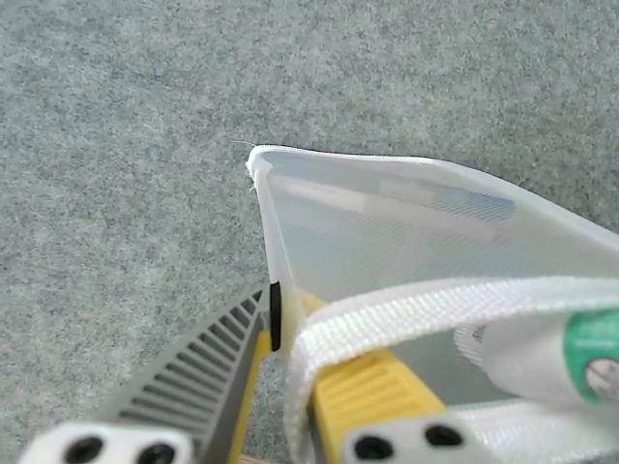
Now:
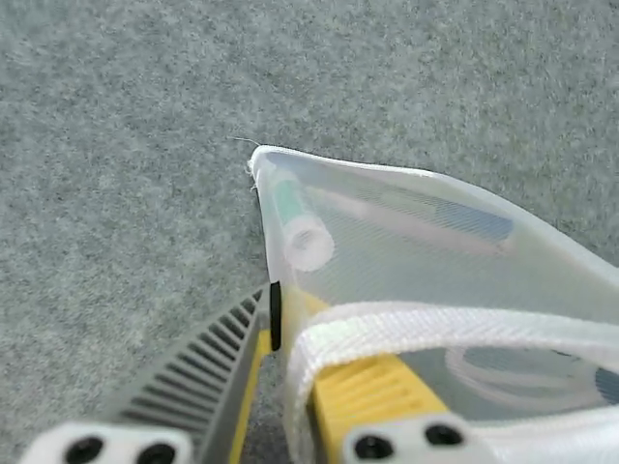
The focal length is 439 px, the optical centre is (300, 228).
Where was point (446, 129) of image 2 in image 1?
[352, 56]
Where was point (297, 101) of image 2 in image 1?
[192, 87]
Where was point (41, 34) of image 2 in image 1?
out of view
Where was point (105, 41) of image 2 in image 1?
out of view
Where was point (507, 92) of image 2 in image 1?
out of view
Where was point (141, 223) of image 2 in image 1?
[87, 259]
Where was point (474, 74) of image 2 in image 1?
out of view
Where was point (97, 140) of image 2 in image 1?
[16, 197]
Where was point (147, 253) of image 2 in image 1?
[104, 285]
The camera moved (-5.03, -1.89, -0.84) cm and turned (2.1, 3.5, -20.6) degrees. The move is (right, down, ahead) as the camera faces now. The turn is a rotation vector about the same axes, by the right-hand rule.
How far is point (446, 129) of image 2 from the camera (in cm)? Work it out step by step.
Same point in image 1: (352, 56)
Lens distortion: small
Corrected for the turn = (352, 56) rotated by (-2.1, -3.5, 20.6) degrees = (378, 99)
Disparity in x = 378 - 446 = -68 px
Pixels from centre = 378 - 300 = 78 px
Depth = (focal length × move right - pixels from centre × move ahead) / disparity = (439 × (-5.03) - 78 × (-0.84)) / (-68) = (-2208.17 - (-65.52)) / (-68) = -2142.65 / (-68) = 31.5 cm
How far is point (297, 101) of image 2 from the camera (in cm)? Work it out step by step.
Same point in image 1: (192, 87)
Lens distortion: small
Corrected for the turn = (192, 87) rotated by (-2.1, -3.5, 20.6) degrees = (219, 69)
Disparity in x = 219 - 297 = -78 px
Pixels from centre = 219 - 300 = -81 px
Depth = (focal length × move right - pixels from centre × move ahead) / disparity = (439 × (-5.03) - (-81) × (-0.84)) / (-78) = (-2208.17 - 68.04) / (-78) = -2276.21 / (-78) = 29.2 cm
